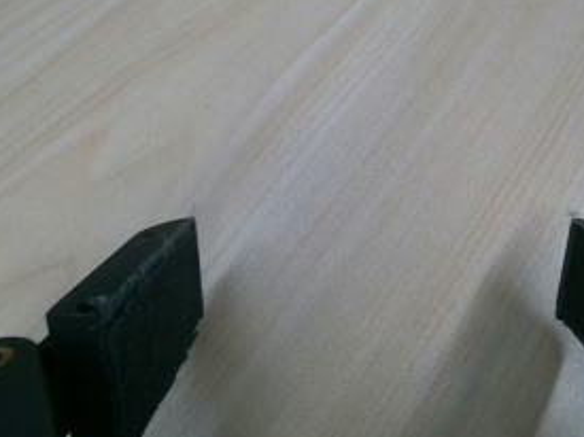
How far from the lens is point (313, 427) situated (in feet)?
0.317

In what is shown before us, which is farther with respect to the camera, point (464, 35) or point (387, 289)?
point (464, 35)

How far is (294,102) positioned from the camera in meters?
0.130

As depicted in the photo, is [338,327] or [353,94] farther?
[353,94]

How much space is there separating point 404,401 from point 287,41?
0.345ft

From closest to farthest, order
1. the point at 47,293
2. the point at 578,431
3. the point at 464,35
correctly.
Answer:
the point at 578,431 → the point at 47,293 → the point at 464,35

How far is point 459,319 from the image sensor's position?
0.102 meters

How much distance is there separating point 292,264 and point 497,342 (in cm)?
5.0

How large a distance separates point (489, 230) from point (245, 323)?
6.3 centimetres

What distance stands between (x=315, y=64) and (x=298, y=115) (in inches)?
0.73

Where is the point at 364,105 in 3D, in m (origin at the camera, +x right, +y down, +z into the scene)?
(0.020, -0.032, 0.128)

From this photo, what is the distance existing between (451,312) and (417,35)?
85 millimetres

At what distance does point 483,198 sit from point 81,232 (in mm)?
101

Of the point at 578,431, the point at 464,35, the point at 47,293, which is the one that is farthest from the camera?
the point at 464,35

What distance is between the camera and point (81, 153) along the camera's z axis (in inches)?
5.09

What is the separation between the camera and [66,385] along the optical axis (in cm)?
6.7

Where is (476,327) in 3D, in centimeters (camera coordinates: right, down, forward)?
(4.2, 2.5, 10.1)

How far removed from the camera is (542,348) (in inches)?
3.84

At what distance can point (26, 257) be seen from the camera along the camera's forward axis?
119mm

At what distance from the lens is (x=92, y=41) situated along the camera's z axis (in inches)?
5.74

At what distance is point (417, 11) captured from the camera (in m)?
0.140

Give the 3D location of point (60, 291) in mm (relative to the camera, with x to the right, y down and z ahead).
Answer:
(-54, 17, 114)
